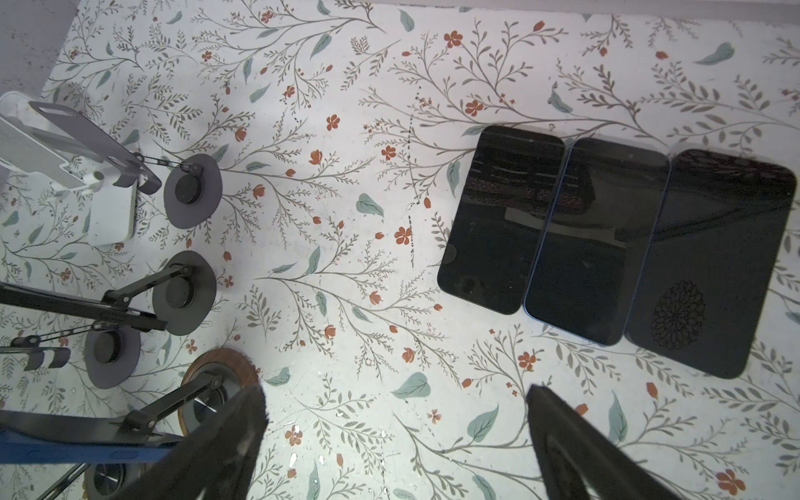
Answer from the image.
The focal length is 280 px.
### width check, the phone at (515,169) vs 14cm: is it wider
Write 1 for yes and 0 for no.
0

### Let me know the depth of the phone at (515,169). (Unit: centimeters)
24.5cm

### Determine the length of the phone at (515,169). (Unit: centimeters)
14.8cm

